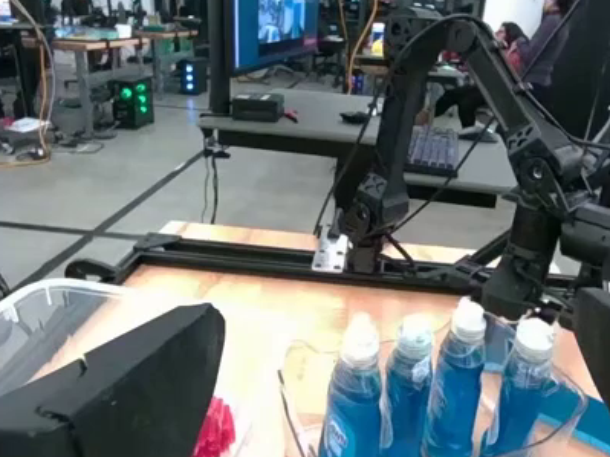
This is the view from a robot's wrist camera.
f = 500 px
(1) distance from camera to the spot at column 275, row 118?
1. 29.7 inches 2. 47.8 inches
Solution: 2. 47.8 inches
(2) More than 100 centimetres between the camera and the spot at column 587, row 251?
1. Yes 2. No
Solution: 2. No
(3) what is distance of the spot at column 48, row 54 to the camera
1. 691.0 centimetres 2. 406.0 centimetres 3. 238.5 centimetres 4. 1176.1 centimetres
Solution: 2. 406.0 centimetres
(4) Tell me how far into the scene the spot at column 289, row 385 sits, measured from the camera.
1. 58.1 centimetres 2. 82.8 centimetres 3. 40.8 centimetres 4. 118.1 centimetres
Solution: 1. 58.1 centimetres
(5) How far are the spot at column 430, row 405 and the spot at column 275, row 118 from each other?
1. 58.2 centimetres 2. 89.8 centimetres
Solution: 2. 89.8 centimetres
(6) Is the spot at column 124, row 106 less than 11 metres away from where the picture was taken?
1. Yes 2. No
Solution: 1. Yes
